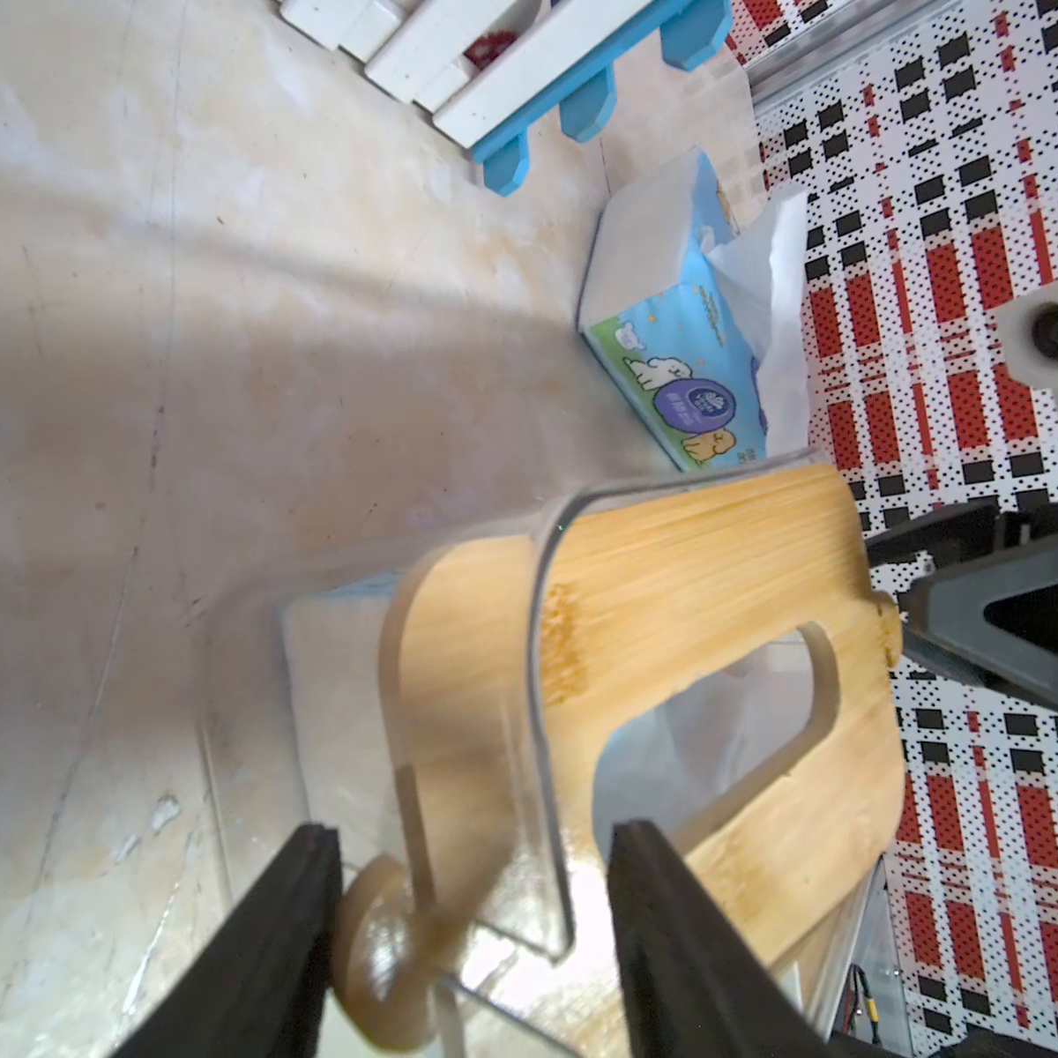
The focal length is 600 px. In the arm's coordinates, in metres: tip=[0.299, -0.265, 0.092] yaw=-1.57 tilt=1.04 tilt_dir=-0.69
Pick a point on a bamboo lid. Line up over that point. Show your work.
Bamboo lid: pixel (697, 568)
Where the gripper would land: (472, 859)
Gap right in the picture ≈ 0.048 m
Gap up in the picture ≈ 0.048 m
Picture right, in the arm's axes = (cos(yaw), sin(yaw)) = (cos(-1.57), sin(-1.57)) = (0.001, -1.000)
Picture up, in the arm's axes = (-sin(yaw), cos(yaw)) = (1.000, 0.001)
Move = gap right × picture right + gap up × picture up = 0.048 × (0.001, -1.000) + 0.048 × (1.000, 0.001) = (0.048, -0.048) m
Goal = tip + move = (0.299, -0.265) + (0.048, -0.048) = (0.347, -0.313) m
Length of the move = √(0.048² + (-0.048)²) = 0.068 m
Lined up already (within 0.02 m)? 0.068 ≥ 0.02, so no
